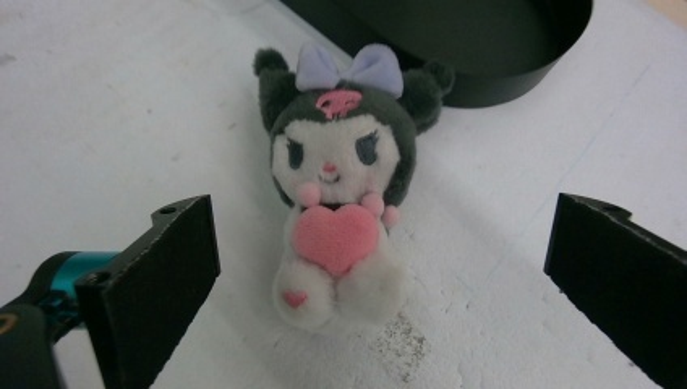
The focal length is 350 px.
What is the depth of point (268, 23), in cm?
21.4
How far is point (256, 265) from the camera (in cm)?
16.5
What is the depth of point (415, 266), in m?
0.171
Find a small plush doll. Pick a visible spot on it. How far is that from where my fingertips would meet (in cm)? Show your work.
Where the fingertips would meet: at (371, 214), depth ≈ 11.2 cm
Small plush doll: at (347, 117), depth ≈ 13.2 cm
Forward = object depth - fingertip depth = 13.2 - 11.2 = 2.0 cm
Right of the fingertips ≈ -0.7 cm
Down from the fingertips ≈ -3.5 cm
Straight-line distance = sqrt(forward^2 + right^2 + down^2) = sqrt(2.0^2 + (-0.7)^2 + (-3.5)^2) = 4.1 cm
